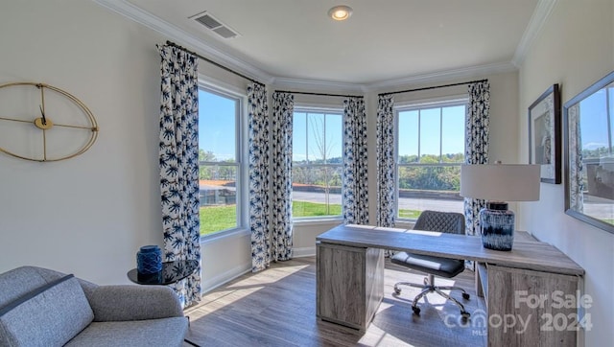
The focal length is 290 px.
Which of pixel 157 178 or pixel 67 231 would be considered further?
pixel 157 178

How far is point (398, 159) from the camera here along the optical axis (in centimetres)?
452

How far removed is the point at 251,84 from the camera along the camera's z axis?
12.5ft

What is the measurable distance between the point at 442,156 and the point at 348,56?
204cm

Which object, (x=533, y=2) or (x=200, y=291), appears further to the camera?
(x=200, y=291)

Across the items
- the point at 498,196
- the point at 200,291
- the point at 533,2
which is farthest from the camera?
the point at 200,291

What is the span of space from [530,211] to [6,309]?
160 inches

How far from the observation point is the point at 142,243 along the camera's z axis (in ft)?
8.54

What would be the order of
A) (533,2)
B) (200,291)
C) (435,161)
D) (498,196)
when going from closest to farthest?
(498,196) → (533,2) → (200,291) → (435,161)

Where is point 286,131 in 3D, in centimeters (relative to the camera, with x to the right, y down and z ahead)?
(-30, -61, 426)

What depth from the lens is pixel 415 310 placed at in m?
2.75

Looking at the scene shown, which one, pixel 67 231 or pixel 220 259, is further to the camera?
pixel 220 259

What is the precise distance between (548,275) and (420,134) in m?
2.87

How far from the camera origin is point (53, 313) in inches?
58.6

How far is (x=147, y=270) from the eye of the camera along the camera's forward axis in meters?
2.13

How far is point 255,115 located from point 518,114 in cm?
336

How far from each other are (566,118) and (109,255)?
346cm

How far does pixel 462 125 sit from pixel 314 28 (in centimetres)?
263

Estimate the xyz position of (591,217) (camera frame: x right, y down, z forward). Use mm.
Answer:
(1483, 228, 1514)

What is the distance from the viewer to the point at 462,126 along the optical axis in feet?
13.5

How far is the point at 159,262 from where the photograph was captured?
7.17 ft

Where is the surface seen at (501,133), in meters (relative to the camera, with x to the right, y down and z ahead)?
(2.55, -0.52, 3.80)

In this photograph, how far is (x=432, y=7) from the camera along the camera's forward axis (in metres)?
2.38
